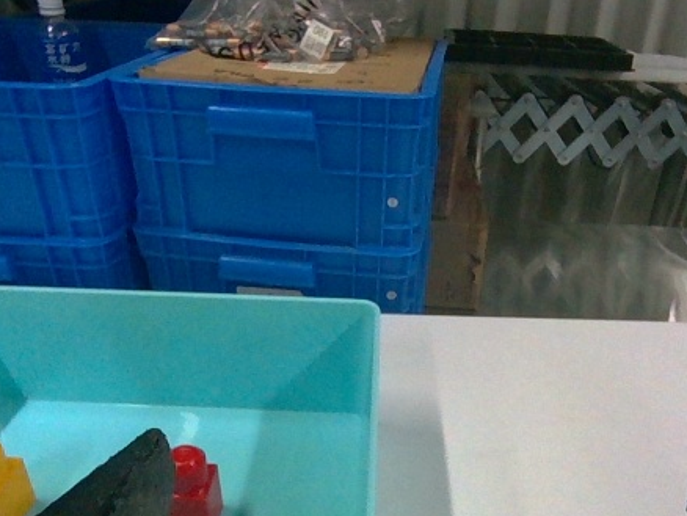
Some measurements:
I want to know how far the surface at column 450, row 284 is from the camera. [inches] ~45.0 in.
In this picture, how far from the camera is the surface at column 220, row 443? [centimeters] ~45.5 cm.
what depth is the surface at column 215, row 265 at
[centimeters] ~70.1 cm.
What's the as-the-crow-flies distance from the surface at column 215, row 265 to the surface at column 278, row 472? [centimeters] ~32.2 cm.
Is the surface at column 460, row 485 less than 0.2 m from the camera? No.
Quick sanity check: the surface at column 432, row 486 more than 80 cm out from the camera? No.
